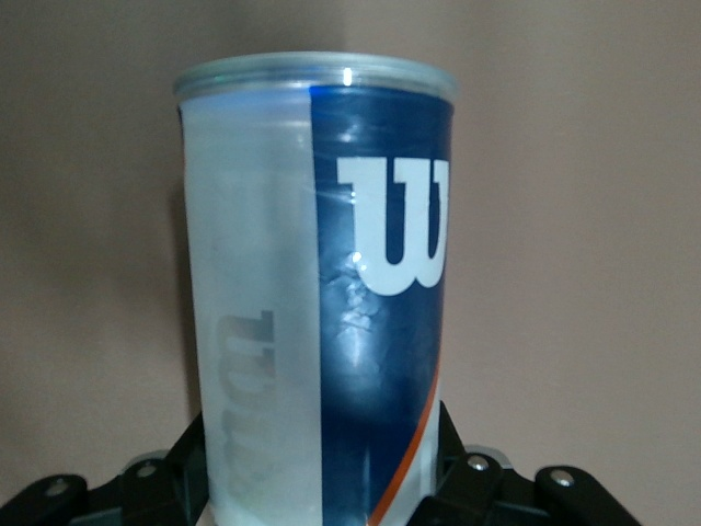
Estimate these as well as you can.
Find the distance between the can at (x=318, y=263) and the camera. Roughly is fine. Close to 101 millimetres.
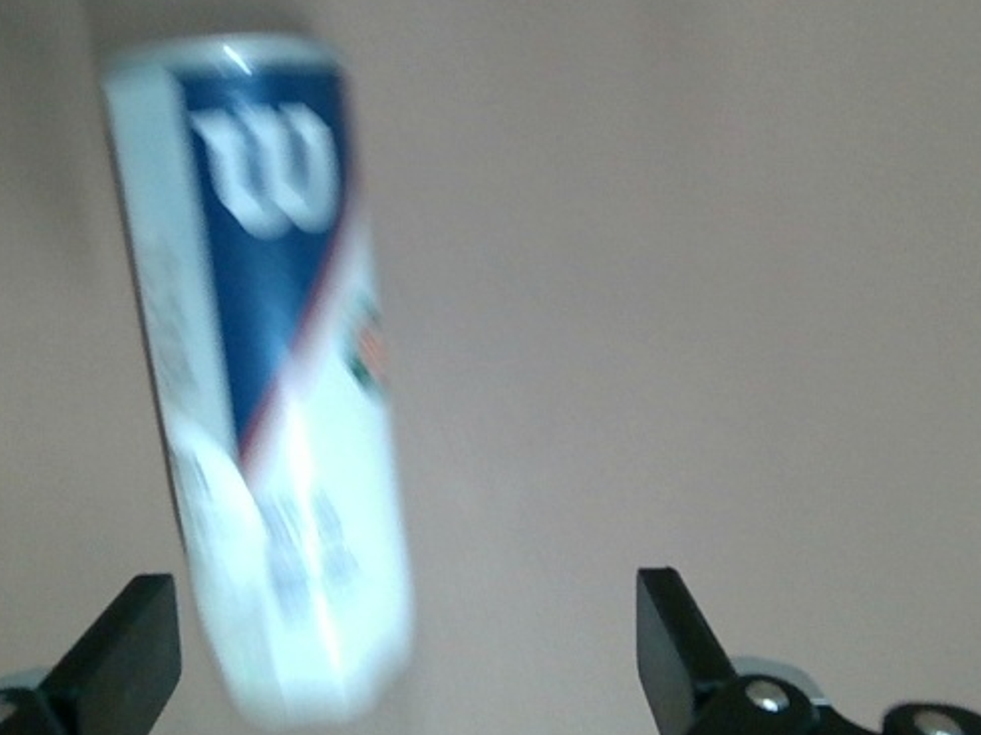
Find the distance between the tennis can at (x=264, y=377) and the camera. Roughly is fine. Close to 242 millimetres.
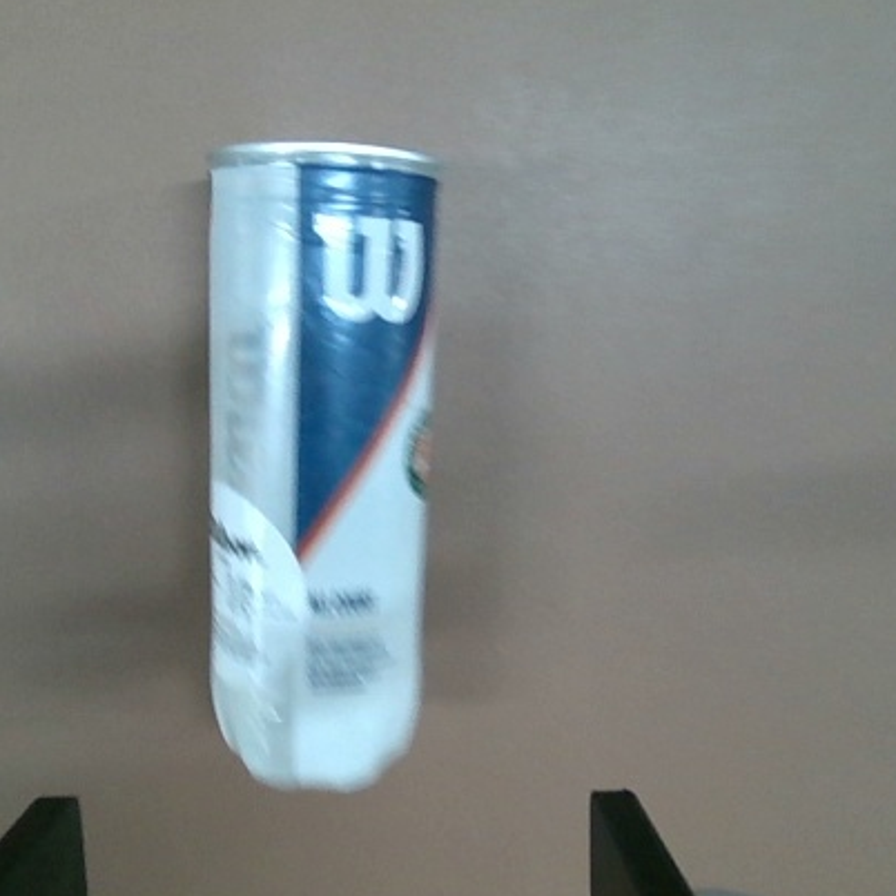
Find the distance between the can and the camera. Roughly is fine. Close to 264 millimetres.
